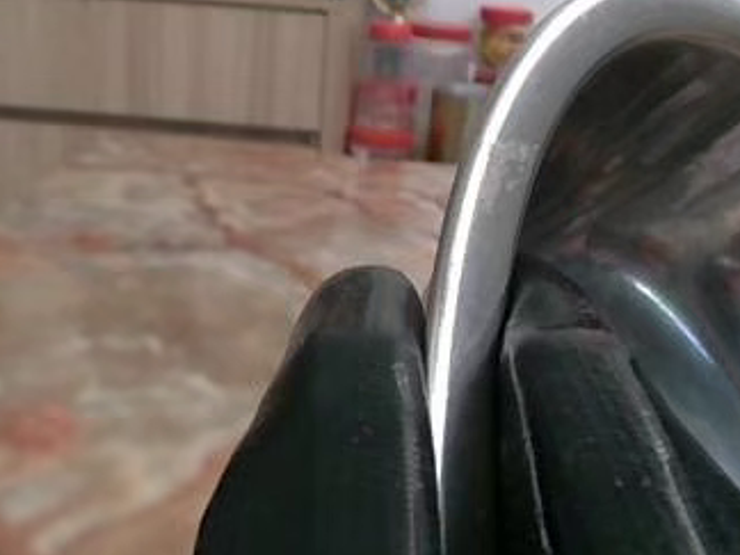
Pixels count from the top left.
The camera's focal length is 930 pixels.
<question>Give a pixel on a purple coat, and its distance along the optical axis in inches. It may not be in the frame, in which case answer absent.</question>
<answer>absent</answer>
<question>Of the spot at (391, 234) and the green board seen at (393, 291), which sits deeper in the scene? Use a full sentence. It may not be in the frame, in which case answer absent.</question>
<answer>absent</answer>
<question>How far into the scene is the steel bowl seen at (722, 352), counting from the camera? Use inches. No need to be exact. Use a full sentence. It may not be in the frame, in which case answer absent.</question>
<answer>From the viewpoint of this photo, the steel bowl seen at (722, 352) is 7 inches away.</answer>
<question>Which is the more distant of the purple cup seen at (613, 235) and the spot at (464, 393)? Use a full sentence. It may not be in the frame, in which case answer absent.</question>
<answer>absent</answer>
